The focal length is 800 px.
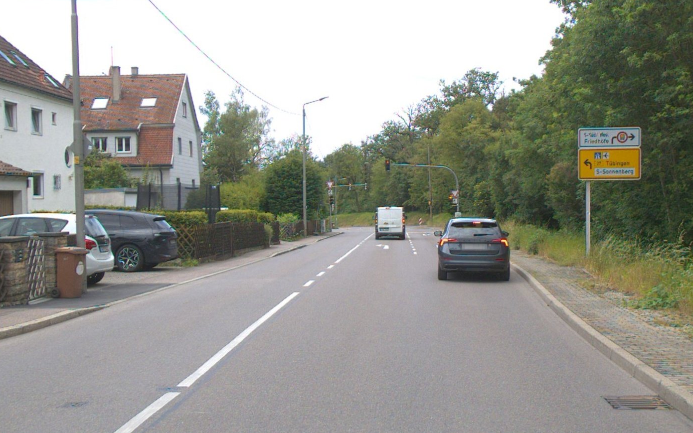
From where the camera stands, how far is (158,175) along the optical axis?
59.6 meters

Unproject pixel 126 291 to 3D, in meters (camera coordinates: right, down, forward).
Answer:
(-4.92, 1.60, 18.30)

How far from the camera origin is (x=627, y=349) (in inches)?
355

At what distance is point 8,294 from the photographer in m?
13.8

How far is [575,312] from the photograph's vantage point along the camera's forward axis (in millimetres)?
12466

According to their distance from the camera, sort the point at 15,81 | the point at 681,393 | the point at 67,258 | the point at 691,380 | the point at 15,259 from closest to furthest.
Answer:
the point at 681,393
the point at 691,380
the point at 15,259
the point at 67,258
the point at 15,81

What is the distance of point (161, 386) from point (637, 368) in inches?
184

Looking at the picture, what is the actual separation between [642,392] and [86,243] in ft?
39.8

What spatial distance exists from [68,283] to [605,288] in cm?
1075

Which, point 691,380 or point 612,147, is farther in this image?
point 612,147

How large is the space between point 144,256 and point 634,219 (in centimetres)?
1794

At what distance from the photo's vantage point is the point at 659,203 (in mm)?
28091

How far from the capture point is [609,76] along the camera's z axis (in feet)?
88.7

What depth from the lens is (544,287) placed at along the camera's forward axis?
1678 centimetres

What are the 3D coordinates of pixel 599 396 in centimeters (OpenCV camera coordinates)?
(228, 155, 718)

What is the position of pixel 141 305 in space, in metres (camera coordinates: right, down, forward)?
(-3.85, 1.58, 15.28)

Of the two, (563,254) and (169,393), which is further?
(563,254)

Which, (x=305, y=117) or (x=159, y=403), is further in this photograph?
(x=305, y=117)

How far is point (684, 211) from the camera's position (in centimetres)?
2559

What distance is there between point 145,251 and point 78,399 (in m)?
16.3

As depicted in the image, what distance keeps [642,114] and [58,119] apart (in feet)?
90.6

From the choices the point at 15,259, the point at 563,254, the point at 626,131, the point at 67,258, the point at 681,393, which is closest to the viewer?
the point at 681,393

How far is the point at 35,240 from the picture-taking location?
51.0 ft
